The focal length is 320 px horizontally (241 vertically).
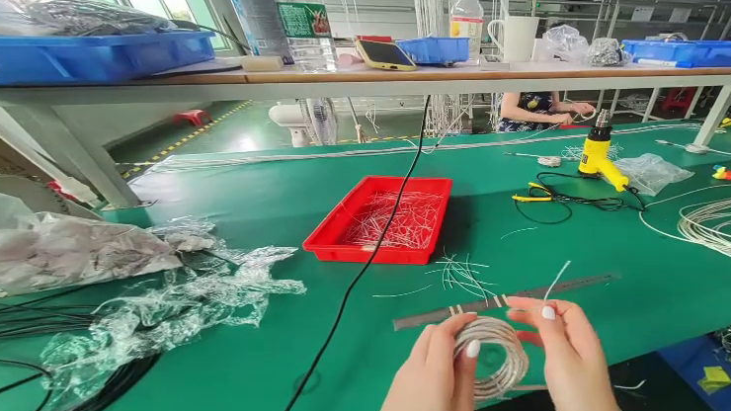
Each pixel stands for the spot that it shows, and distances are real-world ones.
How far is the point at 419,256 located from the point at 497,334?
1.291ft

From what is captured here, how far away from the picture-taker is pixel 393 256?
0.657 meters

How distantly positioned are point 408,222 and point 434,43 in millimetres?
502

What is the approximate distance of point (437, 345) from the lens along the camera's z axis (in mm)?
261

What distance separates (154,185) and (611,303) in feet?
4.149

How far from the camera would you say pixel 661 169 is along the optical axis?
81.4 cm

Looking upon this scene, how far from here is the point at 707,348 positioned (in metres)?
0.759

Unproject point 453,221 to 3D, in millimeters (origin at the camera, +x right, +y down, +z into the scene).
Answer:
(212, 55, 781)

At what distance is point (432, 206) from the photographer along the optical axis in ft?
2.732

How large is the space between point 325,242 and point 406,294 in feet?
0.756

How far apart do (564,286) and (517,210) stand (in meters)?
0.300

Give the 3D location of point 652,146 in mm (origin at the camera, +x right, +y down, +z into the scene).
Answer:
(1180, -321, 1027)

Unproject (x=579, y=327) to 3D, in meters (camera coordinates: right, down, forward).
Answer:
(0.176, 0.139, 0.238)

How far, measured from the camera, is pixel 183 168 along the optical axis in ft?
4.329

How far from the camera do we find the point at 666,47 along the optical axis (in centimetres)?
50.8

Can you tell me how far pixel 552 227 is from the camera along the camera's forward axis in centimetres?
66.7

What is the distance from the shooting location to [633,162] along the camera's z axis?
877mm
